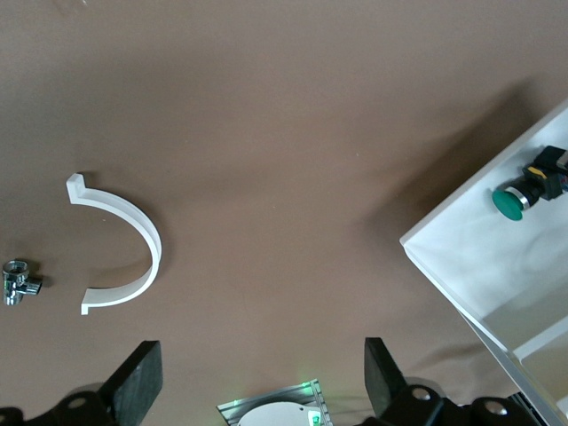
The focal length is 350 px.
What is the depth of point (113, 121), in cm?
34.3
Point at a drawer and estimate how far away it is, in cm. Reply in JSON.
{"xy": [497, 275], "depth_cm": 44.6}
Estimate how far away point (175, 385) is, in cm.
57.9
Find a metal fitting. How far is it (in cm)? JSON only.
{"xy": [18, 282], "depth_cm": 41.0}
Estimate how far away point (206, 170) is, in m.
0.386
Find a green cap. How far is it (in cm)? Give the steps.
Position in the image: (509, 203)
Opposite edges: (494, 190), (522, 217)
Size in pixels = √((522 − 494)² + (217 − 190)²) = 39 px
True size ≈ 3.9 cm
Distance = focal length × true size / size in pixels = 350 × 3.9 / 39 = 35.0 cm
